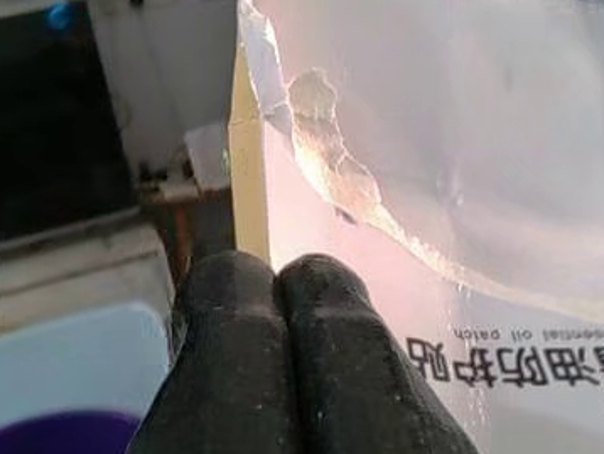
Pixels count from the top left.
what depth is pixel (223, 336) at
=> Looks like 6.9 cm.
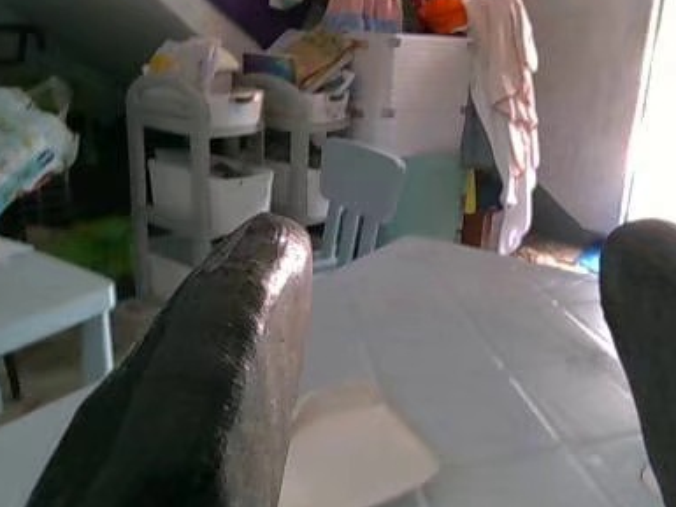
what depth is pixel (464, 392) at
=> Looks like 53.6 cm.
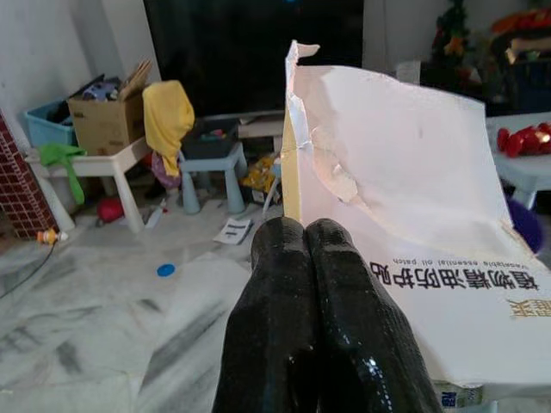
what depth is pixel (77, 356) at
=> Looks like 112.5 cm.
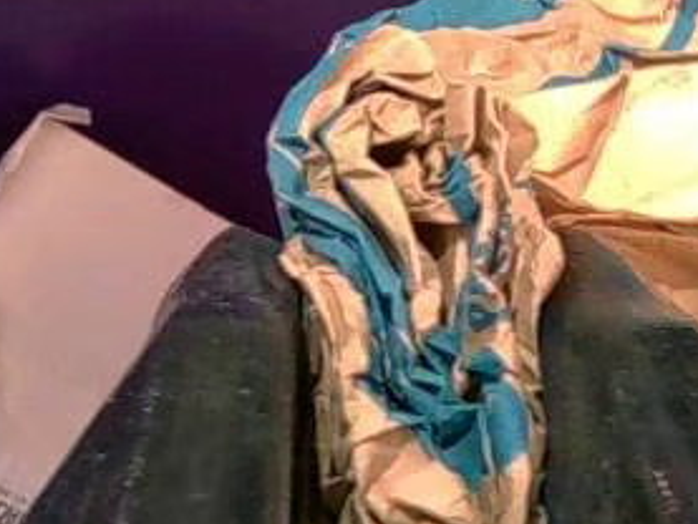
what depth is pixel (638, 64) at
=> Looks like 10.4 cm.
